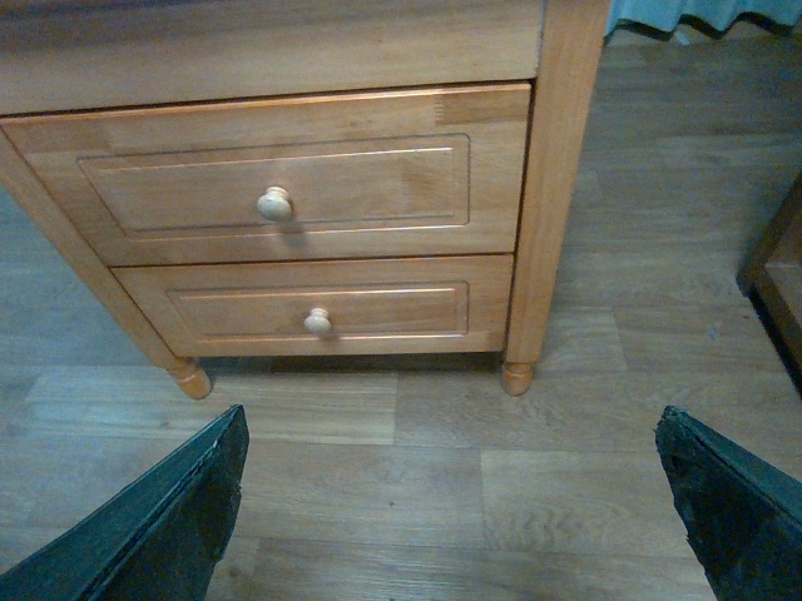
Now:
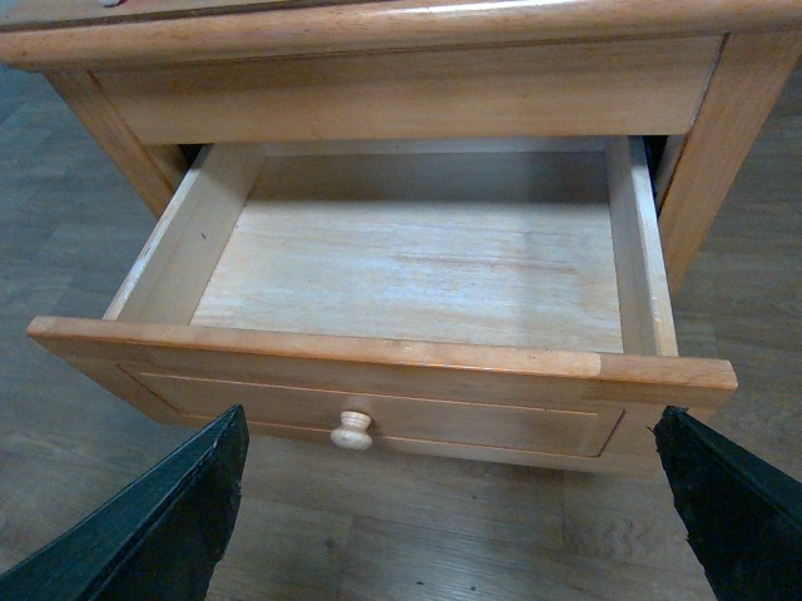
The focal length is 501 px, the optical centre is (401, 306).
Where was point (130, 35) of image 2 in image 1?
out of view
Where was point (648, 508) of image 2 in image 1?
[566, 495]
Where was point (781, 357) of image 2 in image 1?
[677, 340]
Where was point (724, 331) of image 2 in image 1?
[625, 321]
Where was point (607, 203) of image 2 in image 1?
hidden
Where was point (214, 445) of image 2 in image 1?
on the gripper
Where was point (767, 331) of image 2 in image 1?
[662, 318]
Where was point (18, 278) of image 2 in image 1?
out of view
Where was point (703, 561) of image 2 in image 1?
on the gripper
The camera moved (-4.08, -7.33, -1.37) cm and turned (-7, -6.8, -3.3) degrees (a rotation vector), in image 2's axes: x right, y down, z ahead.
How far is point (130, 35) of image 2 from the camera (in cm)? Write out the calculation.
Match in image 1: out of view, so can't triangulate
Depth by eye ~ 28.4 cm
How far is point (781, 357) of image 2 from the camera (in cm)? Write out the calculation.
Match in image 1: (677, 340)
Lens distortion: small
Without the rotation = (677, 340) rotated by (7, 6.8, 3.3) degrees = (758, 298)
Disparity in y = 298 - 357 = -59 px
Pixels from centre = 298 - 306 = -8 px
Depth = (focal length * move down - pixels from centre * move ahead) / disparity = (501 * (-7.33) - (-8) * (-1.37)) / (-59) = (-3672.33 - 10.96) / (-59) = -3683.29 / (-59) = 62.4 cm
